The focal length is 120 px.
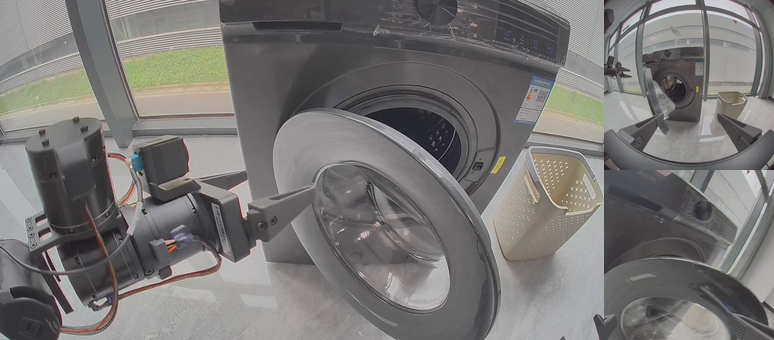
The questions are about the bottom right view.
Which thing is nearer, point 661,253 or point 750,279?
point 661,253

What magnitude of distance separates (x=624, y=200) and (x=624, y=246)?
0.331ft

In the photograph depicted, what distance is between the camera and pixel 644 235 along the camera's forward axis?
0.856ft

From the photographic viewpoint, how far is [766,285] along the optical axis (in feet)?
7.13

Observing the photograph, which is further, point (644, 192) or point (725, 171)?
point (725, 171)

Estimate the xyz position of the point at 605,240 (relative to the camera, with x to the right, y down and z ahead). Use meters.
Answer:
(-0.171, -0.030, 0.207)

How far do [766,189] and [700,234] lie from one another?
2377 mm

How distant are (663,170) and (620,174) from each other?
9.3 cm

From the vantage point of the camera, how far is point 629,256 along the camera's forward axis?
264mm

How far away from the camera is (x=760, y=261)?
2261mm

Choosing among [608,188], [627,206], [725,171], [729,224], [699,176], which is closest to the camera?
[608,188]

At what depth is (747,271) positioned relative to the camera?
241.6 cm

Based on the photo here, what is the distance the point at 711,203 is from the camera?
35.5 cm

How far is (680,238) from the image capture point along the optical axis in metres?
0.34

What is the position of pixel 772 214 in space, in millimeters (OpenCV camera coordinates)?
(1681, -776, 2061)

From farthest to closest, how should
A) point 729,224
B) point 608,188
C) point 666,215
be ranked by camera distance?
point 729,224
point 666,215
point 608,188

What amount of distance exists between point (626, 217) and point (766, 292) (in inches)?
107.36

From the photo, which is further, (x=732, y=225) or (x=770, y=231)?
(x=770, y=231)

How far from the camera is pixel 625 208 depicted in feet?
0.66

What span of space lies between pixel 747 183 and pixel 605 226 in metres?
1.98

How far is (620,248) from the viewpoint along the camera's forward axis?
238mm

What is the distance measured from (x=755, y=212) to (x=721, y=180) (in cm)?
121.1

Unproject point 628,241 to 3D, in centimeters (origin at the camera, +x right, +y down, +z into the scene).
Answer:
(-13.6, -3.1, 24.2)
